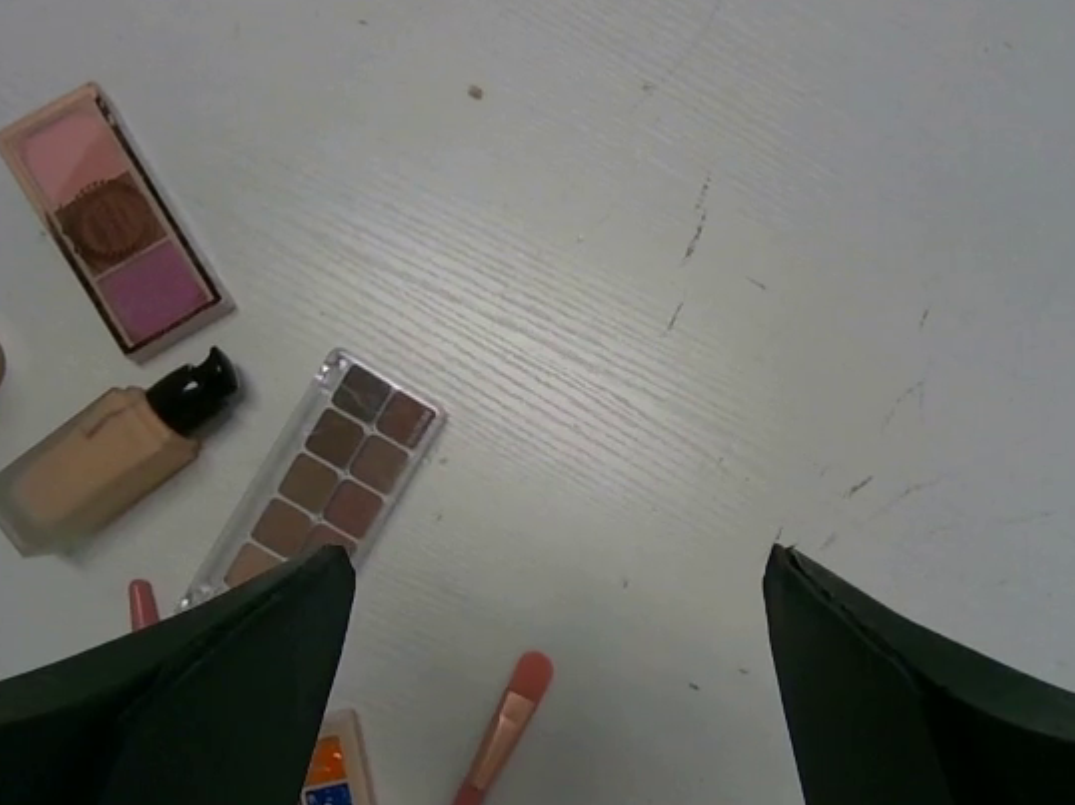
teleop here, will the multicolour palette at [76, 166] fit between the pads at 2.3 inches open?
Yep.

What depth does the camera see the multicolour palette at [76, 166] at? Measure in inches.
12.4 inches.

